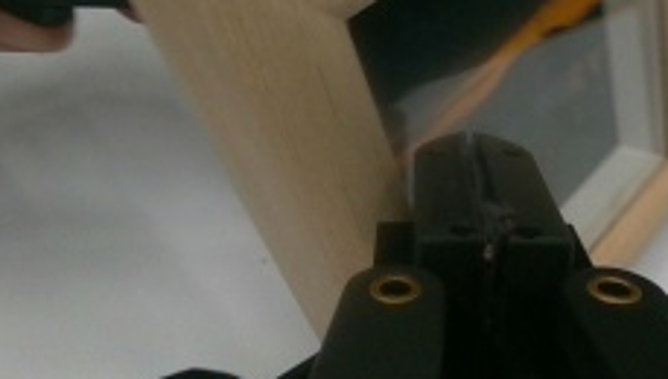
Measure point (523, 100) to point (284, 290), straight line. [centimetres]
Answer: 8.6 centimetres
Give me the range from the camera to point (439, 62). [centimetres]
Answer: 10.2 centimetres
Give an estimate of the distance between point (602, 51) and point (196, 231). [centimetres]
Answer: 12.5 centimetres
Can you tell if point (284, 290) is more than 10 centimetres away from the camera? Reply YES or NO.
Answer: YES
